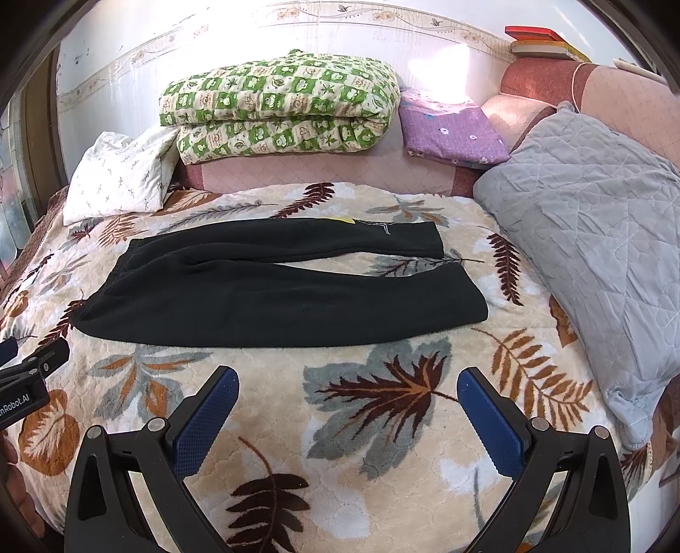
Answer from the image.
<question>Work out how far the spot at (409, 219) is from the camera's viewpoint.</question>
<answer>48.1 centimetres</answer>
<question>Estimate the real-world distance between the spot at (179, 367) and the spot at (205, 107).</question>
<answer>46.0 centimetres</answer>
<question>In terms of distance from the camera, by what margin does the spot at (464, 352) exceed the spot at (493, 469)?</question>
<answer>10.2 centimetres</answer>
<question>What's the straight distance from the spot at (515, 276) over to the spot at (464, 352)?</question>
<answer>20.9 centimetres</answer>
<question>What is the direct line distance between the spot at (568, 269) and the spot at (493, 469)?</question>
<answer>31.2 centimetres</answer>
